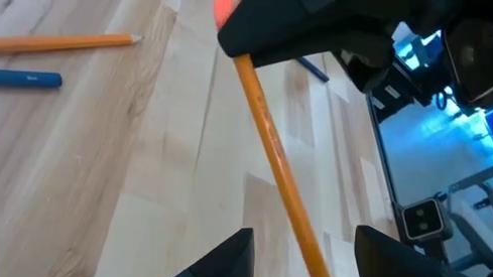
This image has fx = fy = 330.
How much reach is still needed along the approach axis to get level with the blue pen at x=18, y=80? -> 87 mm
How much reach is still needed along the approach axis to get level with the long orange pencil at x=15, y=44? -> 101 mm
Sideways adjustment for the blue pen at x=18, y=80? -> 149 mm left
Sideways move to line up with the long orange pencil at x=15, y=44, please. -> 156 mm left
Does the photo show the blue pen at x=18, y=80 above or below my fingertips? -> above
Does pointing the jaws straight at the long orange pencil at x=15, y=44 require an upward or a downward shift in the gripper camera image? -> up
